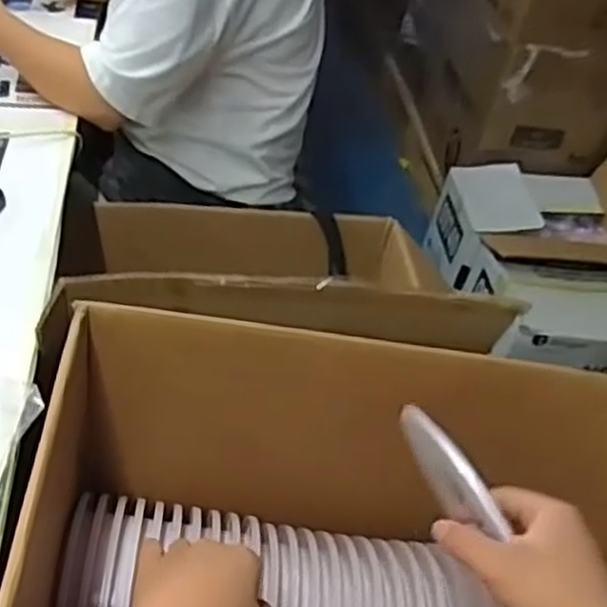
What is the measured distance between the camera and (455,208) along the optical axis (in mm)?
2153

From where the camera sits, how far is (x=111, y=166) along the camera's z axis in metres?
1.24

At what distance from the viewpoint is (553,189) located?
7.579 ft

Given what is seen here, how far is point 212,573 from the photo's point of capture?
0.47 metres

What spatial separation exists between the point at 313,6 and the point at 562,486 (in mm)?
741

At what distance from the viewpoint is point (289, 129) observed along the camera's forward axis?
125.8 centimetres

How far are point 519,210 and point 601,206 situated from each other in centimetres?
30.3

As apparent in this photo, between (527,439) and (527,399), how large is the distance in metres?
0.05

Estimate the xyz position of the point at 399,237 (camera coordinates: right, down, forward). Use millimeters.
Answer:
(129, -87, 1183)

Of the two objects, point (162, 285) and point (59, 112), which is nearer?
point (162, 285)

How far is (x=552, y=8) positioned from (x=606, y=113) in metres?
0.33

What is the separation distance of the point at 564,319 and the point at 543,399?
1026 mm

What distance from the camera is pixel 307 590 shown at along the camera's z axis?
0.71m

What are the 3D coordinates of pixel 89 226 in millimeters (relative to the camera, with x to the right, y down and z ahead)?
(-338, -119, 1159)

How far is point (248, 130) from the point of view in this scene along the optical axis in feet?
3.86

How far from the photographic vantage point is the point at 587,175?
7.784 ft

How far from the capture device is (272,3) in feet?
3.62

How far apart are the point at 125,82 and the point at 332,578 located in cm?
66.3

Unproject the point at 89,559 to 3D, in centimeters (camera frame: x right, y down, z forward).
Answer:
(-20.2, 24.3, 66.0)
